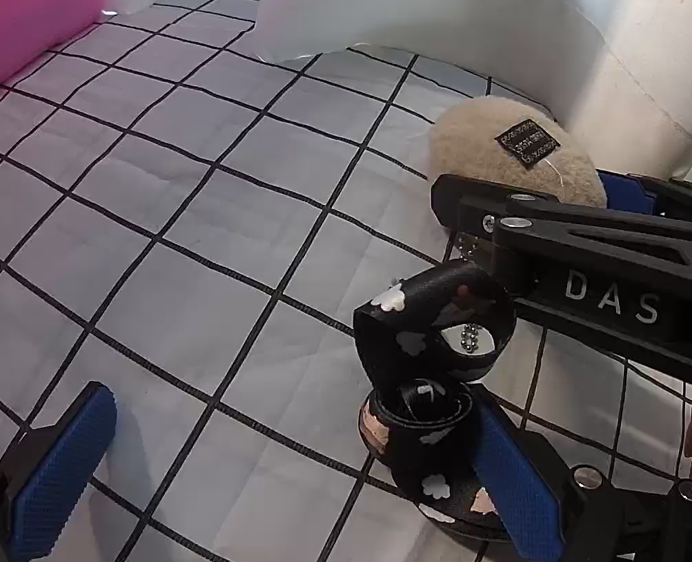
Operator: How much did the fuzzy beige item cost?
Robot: The photo can't show what the fuzzy beige item cost, so I can't tell.
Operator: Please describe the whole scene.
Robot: A white cloth with a black grid covers the surface, and black gripper parts with blue pads reach in from the edges. A curled black strip with a pattern of pale shapes sits by one of the blue pads. Behind it are a fuzzy beige item with a dark label, some pale shapes and a bit of bright pink.
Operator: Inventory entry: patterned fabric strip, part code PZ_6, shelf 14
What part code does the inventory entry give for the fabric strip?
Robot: The part code given is PZ_6.
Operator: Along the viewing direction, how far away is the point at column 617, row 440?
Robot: 13.4 cm
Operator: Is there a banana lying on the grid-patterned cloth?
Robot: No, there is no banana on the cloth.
